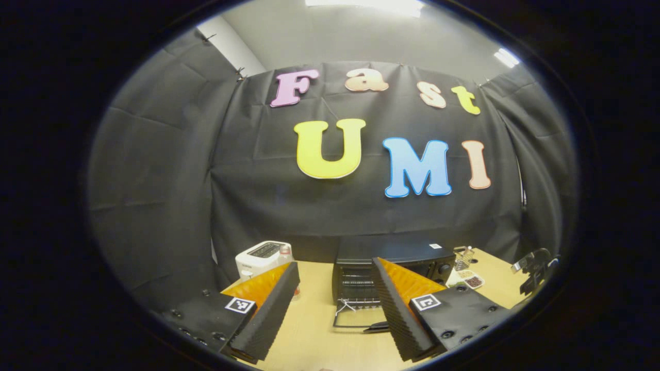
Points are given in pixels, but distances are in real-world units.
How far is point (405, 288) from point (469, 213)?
35.8 inches
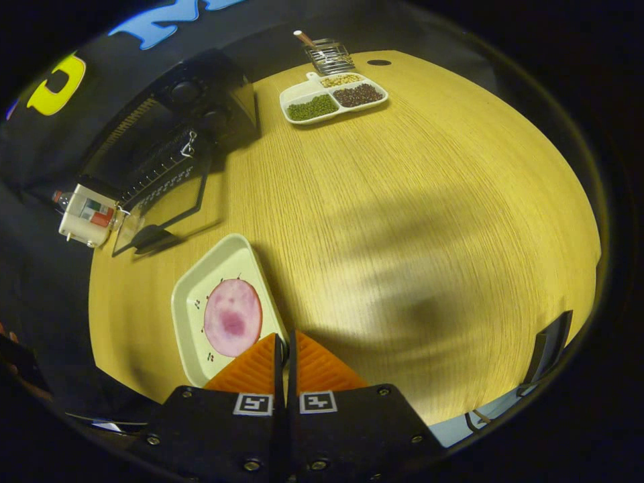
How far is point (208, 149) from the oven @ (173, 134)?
6.8 inches
